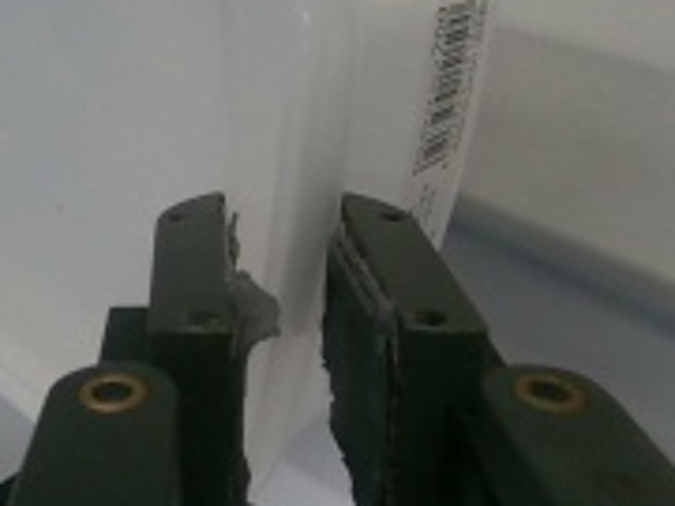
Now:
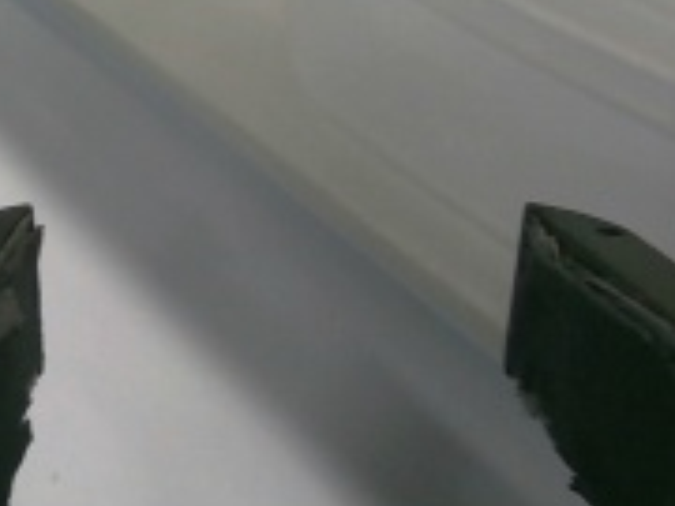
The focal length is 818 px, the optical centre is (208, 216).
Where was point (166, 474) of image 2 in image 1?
hidden
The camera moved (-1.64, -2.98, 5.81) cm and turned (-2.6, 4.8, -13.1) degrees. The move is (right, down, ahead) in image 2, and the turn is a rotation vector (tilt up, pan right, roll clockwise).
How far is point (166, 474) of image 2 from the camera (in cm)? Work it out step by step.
In image 1: hidden, so can't triangulate
Estimated depth ≈ 16.6 cm
